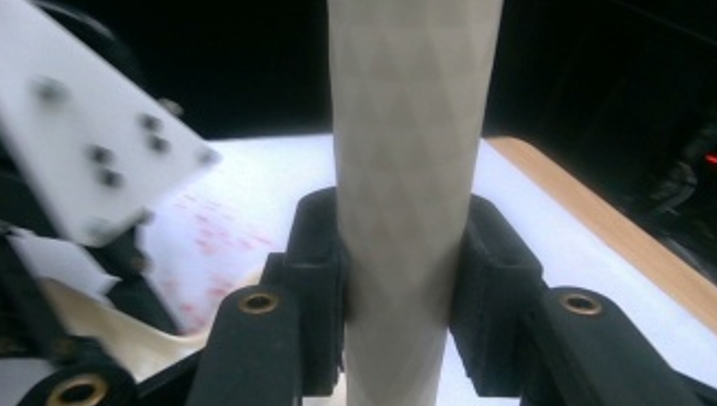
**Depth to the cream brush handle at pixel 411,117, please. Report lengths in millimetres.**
69 mm

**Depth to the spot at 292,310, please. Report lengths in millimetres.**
69 mm

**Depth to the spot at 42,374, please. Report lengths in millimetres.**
208 mm

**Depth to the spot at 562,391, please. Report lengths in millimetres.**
61 mm

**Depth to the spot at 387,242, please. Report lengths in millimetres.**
80 mm

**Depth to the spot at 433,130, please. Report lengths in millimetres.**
70 mm

